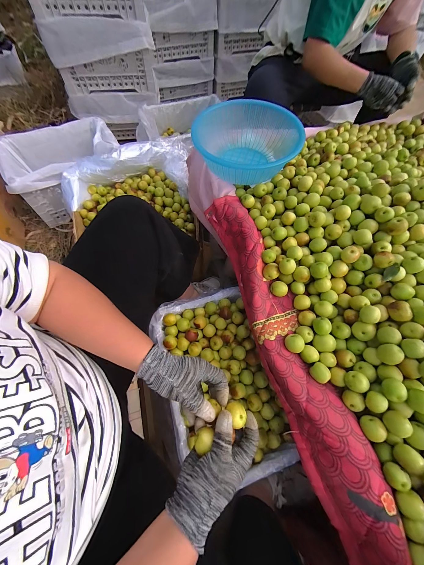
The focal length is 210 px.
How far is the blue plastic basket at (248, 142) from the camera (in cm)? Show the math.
Edge pixels: (191, 140), (305, 140)
Real size: about 30.5 cm
Size in pixels = 305 - 191 = 114 px
Distance = focal length * real size / size in pixels = 210 * 30.5 / 114 = 56.2 cm
